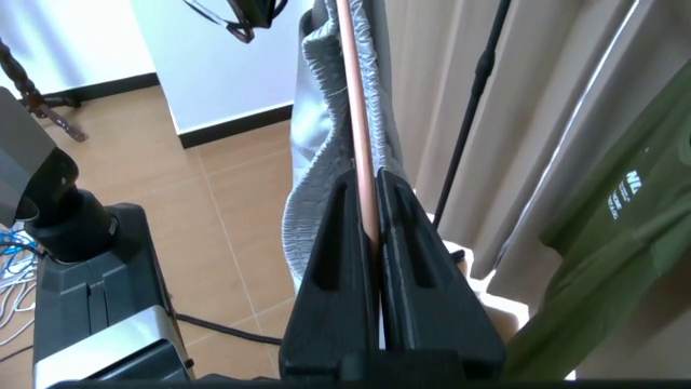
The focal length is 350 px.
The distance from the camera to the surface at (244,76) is 181.9 centimeters.
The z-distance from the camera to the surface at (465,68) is 95.8 centimeters.
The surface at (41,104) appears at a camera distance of 186.3 centimeters.
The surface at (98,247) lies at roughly 47.3 centimeters from the camera.
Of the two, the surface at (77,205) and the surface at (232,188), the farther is the surface at (232,188).
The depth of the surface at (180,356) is 41.0 centimeters.
